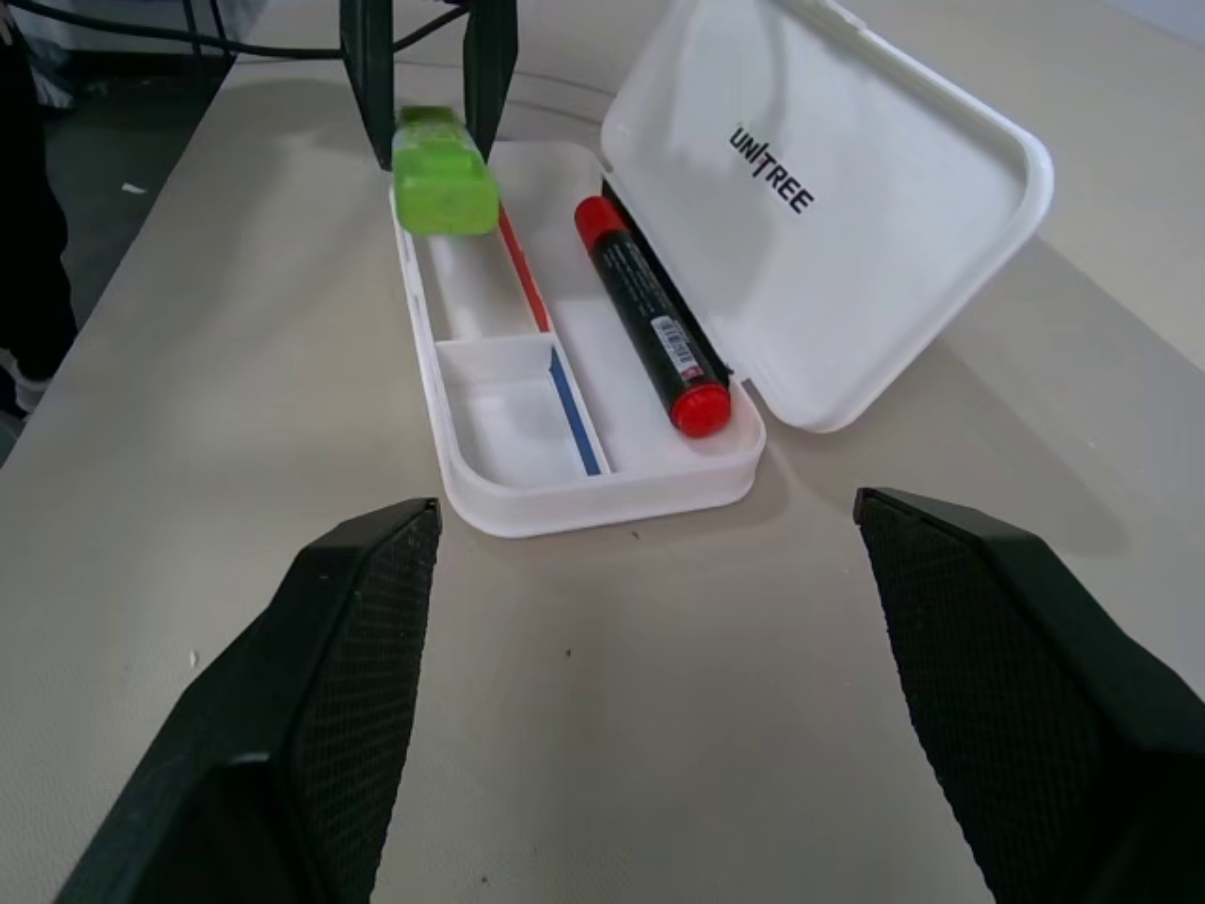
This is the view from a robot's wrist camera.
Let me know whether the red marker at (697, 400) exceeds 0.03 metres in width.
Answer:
No.
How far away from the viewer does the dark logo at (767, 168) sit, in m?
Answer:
0.240 metres.
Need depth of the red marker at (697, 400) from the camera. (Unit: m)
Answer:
0.211 metres.
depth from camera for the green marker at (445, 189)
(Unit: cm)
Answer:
19.0 centimetres.
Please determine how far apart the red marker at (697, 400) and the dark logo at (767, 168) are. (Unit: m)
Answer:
0.087 metres.
